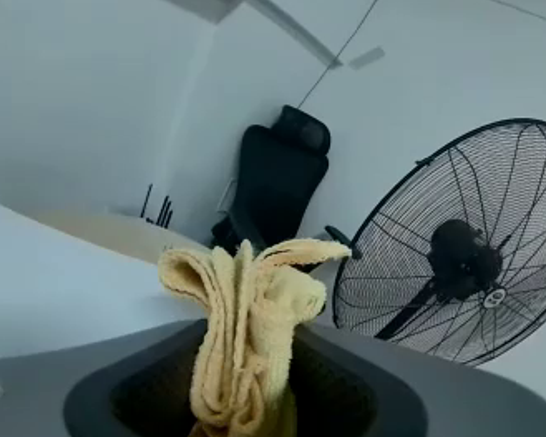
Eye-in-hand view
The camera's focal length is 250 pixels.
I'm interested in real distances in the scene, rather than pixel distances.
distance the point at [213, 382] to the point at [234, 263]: 49 millimetres
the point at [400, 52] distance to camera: 1000 millimetres
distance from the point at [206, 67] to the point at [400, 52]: 923 millimetres
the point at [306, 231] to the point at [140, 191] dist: 892 millimetres
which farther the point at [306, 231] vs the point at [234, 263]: the point at [306, 231]
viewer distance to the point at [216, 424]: 84 millimetres
